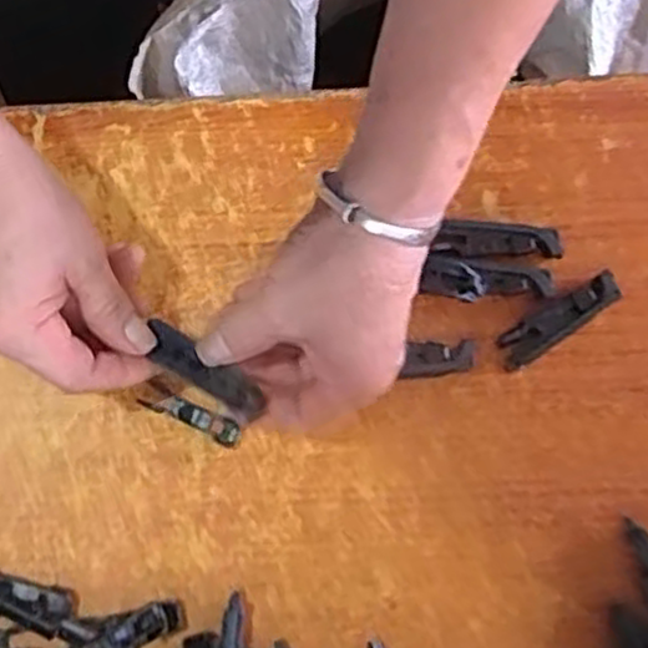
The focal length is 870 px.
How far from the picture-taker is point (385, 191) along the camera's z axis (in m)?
0.33

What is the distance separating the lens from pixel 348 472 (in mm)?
471

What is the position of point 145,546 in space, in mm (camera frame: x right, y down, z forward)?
(-92, 108, 456)

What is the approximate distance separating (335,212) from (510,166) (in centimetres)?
18.7

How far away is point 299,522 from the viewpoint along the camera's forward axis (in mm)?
465

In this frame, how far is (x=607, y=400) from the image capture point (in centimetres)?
48.8

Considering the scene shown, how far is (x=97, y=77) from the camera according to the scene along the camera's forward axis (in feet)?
1.97

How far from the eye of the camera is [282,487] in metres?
0.47

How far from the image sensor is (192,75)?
535mm

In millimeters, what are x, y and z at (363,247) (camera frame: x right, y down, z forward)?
(14, -31, 342)

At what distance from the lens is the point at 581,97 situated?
0.51 m

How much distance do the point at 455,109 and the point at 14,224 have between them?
0.19m

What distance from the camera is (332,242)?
1.132 feet

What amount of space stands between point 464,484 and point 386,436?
45 mm

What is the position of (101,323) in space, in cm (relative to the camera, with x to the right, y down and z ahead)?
(-10.5, -0.1, 40.5)
